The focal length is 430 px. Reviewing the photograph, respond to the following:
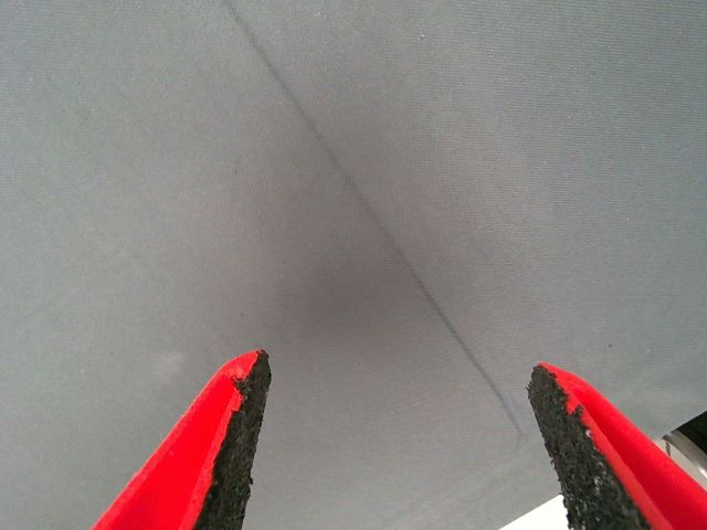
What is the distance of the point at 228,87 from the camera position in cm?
17.4

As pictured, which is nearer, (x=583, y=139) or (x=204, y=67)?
(x=204, y=67)

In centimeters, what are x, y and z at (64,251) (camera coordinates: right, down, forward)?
(-13.1, -0.8, 18.8)

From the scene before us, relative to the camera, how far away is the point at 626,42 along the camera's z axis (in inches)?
7.43

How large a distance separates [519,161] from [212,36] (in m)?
0.14

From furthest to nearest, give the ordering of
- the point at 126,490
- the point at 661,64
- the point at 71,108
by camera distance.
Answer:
the point at 661,64
the point at 71,108
the point at 126,490

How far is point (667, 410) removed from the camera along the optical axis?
0.864ft

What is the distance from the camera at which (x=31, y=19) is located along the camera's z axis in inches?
6.28

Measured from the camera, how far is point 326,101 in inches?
7.11

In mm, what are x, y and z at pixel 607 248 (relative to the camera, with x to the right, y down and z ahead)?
(128, -11, 221)

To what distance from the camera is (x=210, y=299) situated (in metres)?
0.20

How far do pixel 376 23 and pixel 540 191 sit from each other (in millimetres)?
107

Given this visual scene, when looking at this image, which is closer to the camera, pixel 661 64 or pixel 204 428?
pixel 204 428

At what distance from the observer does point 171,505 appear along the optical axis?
0.06m

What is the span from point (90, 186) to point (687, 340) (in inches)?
12.66

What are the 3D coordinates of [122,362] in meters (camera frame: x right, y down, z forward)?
(-0.117, 0.046, 0.208)

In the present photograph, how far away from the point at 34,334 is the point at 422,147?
0.653 ft

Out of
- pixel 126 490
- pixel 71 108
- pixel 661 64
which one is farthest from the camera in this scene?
pixel 661 64

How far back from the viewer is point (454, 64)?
0.599 ft

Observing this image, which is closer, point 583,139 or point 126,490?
point 126,490

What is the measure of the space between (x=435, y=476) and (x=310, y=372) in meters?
0.11

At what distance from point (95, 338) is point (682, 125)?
0.980 feet

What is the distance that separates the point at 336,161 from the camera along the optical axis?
18.9 cm
